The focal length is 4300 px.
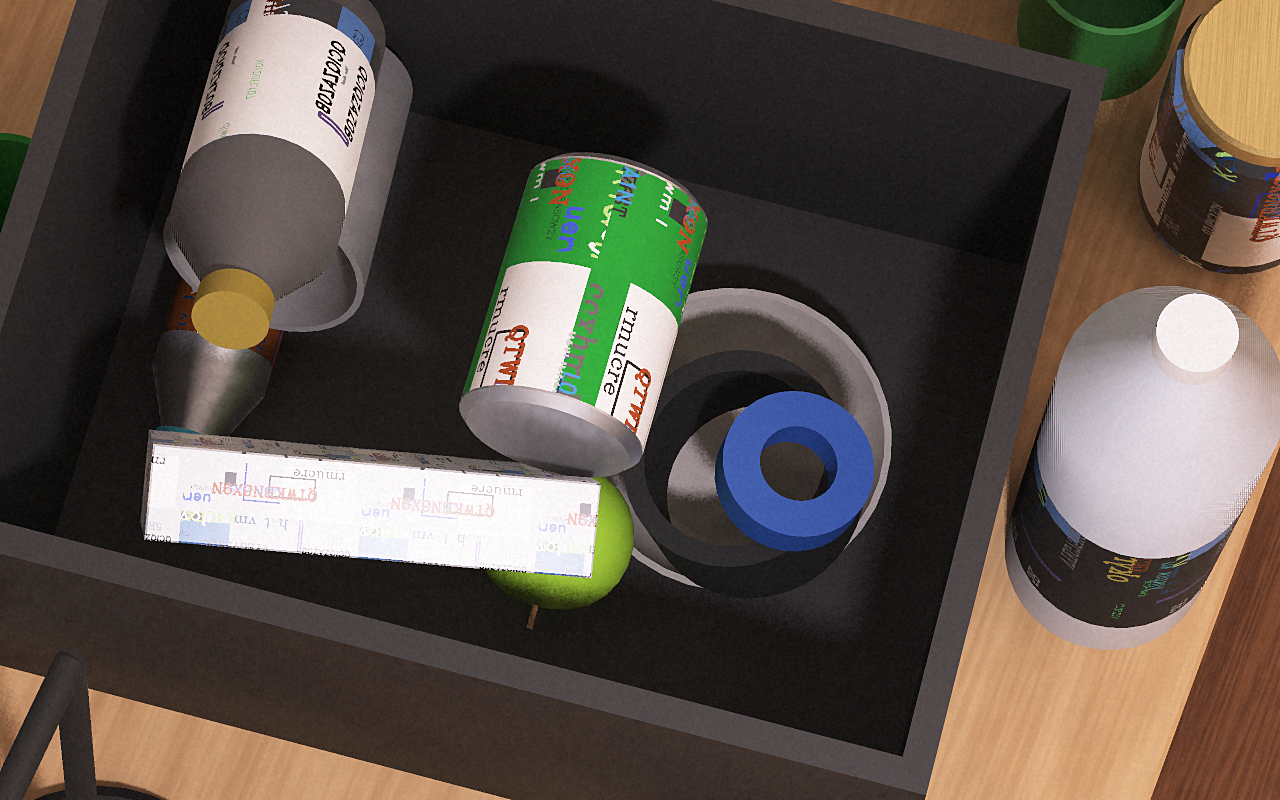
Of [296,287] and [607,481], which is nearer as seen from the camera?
[296,287]

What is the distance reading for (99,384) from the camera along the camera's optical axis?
1.871 metres

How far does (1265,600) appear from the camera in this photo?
2.530 m

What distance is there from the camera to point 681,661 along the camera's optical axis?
184.1 cm

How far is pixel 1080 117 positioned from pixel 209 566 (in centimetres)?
43.7

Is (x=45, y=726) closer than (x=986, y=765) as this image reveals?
Yes

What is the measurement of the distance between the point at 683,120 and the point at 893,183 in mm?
94

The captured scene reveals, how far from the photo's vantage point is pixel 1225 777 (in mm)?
2499

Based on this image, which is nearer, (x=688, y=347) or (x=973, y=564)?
(x=973, y=564)

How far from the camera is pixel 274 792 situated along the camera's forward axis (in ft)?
5.993

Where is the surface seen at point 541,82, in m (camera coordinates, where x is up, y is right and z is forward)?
(0.136, -0.042, 1.834)

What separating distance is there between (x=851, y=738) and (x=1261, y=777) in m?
0.725

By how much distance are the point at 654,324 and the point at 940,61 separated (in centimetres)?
15.6

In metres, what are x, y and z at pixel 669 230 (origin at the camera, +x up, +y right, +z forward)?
(0.066, 0.012, 1.678)

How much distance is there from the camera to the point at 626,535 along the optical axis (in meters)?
1.777

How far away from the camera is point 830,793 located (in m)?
1.645

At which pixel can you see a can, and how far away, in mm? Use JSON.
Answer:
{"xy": [584, 315], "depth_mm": 1652}

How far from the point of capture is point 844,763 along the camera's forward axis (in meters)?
1.607
